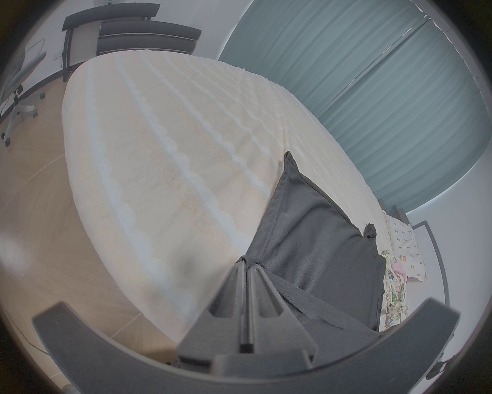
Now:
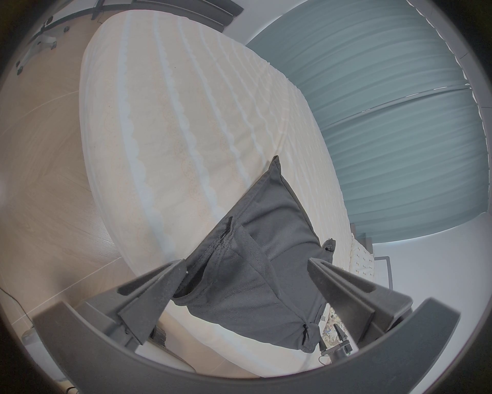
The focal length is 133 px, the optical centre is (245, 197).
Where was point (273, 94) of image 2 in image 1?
[259, 95]
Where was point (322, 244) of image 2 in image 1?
[363, 233]
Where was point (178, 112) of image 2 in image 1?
[160, 136]
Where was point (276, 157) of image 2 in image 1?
[287, 153]
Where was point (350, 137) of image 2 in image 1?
[347, 114]
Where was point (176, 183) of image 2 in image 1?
[177, 218]
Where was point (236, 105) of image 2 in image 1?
[225, 113]
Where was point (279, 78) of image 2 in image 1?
[259, 80]
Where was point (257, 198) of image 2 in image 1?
[283, 206]
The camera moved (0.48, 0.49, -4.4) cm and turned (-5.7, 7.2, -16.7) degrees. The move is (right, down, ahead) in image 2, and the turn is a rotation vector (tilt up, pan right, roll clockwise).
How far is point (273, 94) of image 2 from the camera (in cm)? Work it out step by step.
Same point in image 1: (259, 95)
Lens distortion: too large to triangulate
Depth by eye ≈ 44.5 cm
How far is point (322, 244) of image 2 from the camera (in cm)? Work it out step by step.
Same point in image 1: (363, 233)
Lens distortion: too large to triangulate
Depth by eye ≈ 46.0 cm
